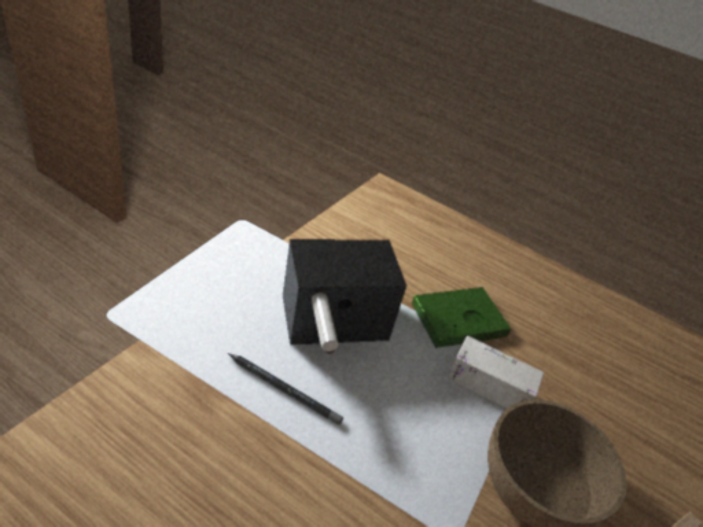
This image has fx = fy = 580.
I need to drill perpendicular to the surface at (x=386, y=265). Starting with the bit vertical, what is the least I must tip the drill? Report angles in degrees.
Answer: approx. 0 degrees
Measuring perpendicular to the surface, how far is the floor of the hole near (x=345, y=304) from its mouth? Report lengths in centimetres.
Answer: approx. 1.1 cm
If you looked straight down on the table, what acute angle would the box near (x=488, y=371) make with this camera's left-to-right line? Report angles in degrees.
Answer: approx. 27 degrees
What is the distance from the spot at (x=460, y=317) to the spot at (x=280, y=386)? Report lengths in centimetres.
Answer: approx. 23.9 cm
